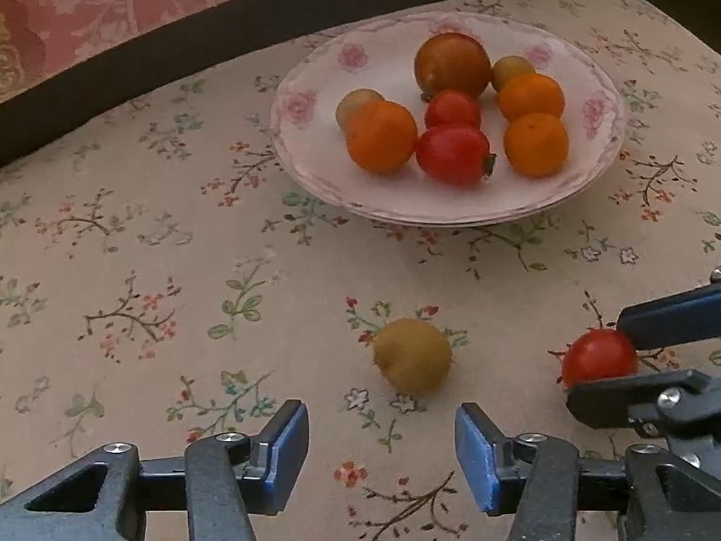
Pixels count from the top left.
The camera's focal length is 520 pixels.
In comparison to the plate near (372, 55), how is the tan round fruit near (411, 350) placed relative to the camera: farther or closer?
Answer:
closer
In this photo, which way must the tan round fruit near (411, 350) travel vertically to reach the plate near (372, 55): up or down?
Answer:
up
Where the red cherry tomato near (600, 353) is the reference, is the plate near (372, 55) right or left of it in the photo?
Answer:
left
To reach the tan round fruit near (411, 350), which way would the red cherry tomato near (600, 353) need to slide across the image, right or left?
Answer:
left
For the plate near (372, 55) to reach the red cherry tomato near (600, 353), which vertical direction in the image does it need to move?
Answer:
down
